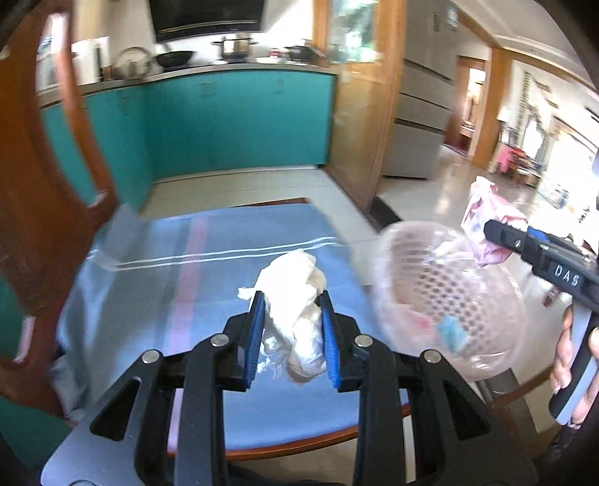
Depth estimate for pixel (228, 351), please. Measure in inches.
2.9

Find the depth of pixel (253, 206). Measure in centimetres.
43.1

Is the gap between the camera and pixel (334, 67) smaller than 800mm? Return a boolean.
false

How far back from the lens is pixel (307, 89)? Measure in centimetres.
132.1

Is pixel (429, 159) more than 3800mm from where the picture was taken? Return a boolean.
false

